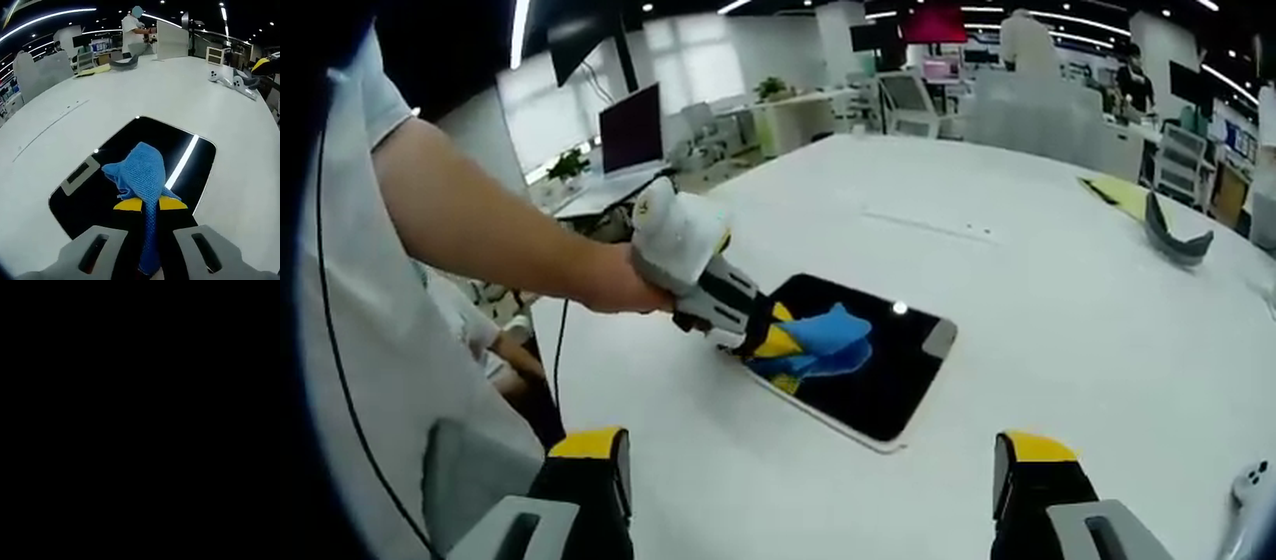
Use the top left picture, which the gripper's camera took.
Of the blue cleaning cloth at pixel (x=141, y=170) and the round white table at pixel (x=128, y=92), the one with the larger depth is the round white table.
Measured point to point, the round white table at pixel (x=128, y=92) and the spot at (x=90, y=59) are 2.942 m apart.
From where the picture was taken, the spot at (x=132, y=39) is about 1.080 m away.
